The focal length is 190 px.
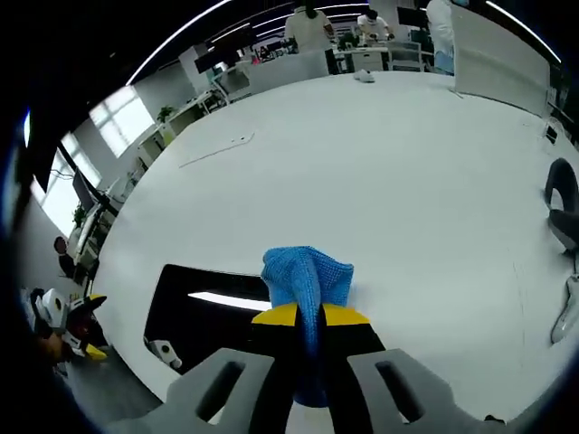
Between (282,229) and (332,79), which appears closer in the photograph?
(282,229)

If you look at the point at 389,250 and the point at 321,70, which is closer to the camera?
the point at 389,250

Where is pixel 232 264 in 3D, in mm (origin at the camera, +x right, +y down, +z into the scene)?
(-91, 59, 238)

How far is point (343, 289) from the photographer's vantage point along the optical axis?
0.405ft

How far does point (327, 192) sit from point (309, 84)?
0.686m

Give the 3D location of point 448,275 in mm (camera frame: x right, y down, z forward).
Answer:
(156, 59, 150)

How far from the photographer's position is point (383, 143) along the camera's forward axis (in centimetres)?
29.8

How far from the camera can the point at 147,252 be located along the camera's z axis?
31.7 cm

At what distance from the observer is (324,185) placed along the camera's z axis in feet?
0.900

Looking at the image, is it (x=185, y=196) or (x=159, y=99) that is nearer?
(x=185, y=196)

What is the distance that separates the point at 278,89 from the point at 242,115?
0.278 metres

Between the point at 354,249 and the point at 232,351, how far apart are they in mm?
171

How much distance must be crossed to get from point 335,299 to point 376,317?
69mm

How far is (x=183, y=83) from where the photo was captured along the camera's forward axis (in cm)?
377.2

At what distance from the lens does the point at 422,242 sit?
0.594ft

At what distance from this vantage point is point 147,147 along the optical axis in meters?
3.405

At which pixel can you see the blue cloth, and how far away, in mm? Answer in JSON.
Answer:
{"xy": [306, 282], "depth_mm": 110}

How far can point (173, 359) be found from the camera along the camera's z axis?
0.162 metres

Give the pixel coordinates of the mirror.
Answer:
(206, 312)
